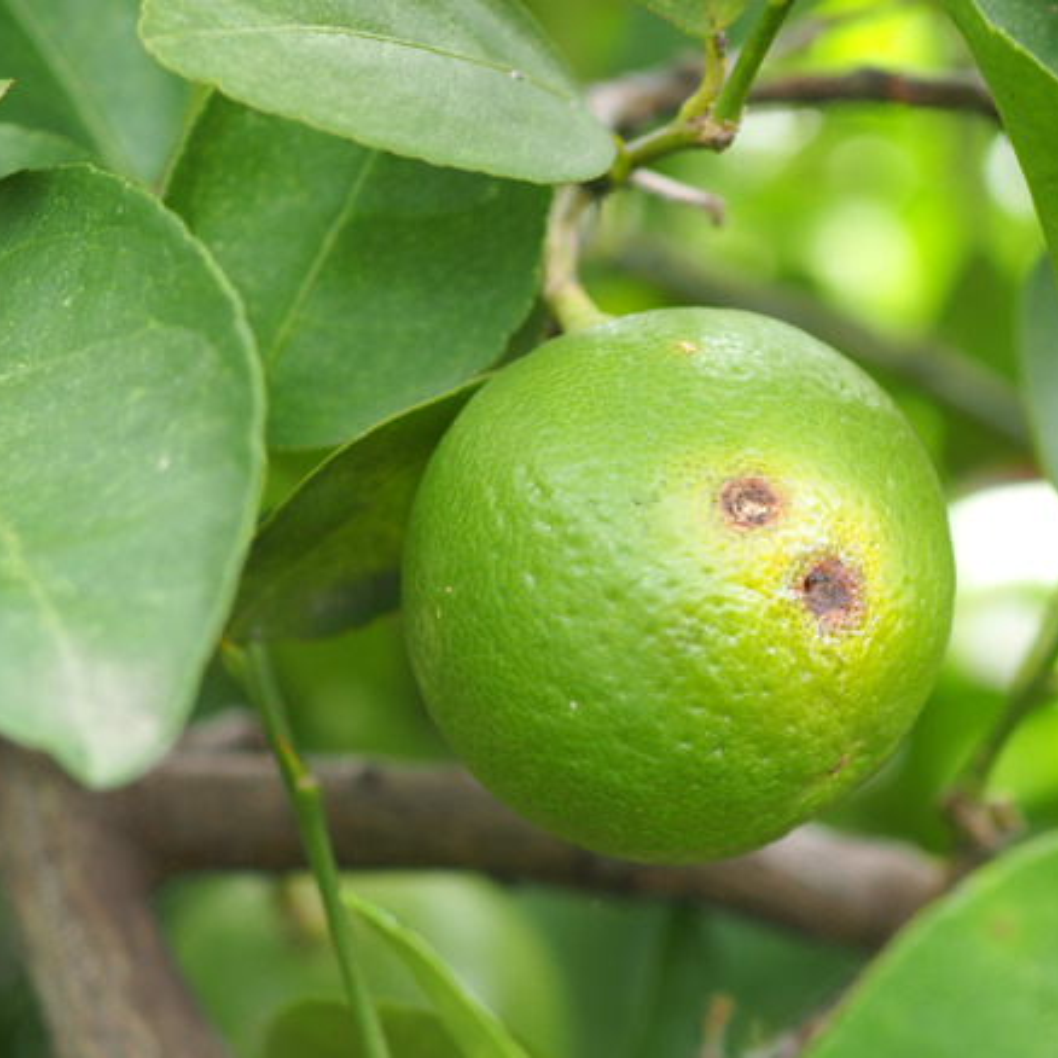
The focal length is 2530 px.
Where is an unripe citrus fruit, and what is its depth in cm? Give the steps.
Pixel: (677, 580)
Endpoints: (479, 779), (875, 387)
Apparent span = sqrt((875 - 479)^2 + (779 - 387)^2) = 557 px
Actual span ≈ 4.6 cm
Distance = focal length * actual span / apparent span = 2530 * 4.6 / 557 = 20.9 cm
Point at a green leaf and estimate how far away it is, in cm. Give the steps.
Pixel: (358, 264)
Endpoints: (175, 167), (503, 346)
Apparent span = sqrt((503 - 175)^2 + (346 - 167)^2) = 374 px
Actual span ≈ 3.5 cm
Distance = focal length * actual span / apparent span = 2530 * 3.5 / 374 = 23.7 cm
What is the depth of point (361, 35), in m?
0.211
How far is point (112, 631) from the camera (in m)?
0.178
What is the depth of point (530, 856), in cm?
30.3
